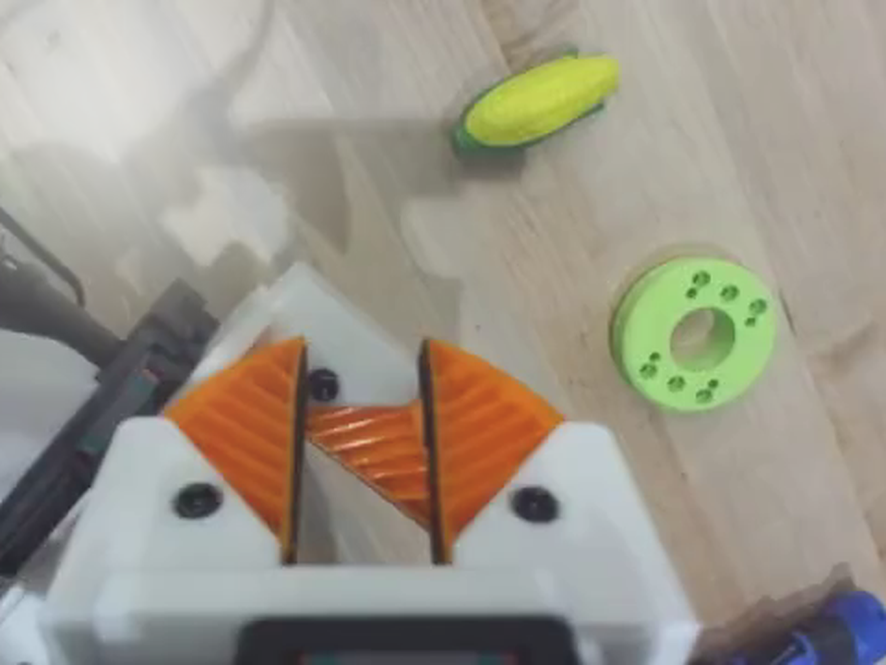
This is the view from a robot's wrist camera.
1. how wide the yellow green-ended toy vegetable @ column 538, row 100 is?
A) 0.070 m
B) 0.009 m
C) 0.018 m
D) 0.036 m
D)
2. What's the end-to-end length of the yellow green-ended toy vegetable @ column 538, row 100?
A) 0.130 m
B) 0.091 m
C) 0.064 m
B)
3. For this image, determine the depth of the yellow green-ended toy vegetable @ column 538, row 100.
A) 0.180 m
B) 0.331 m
B)
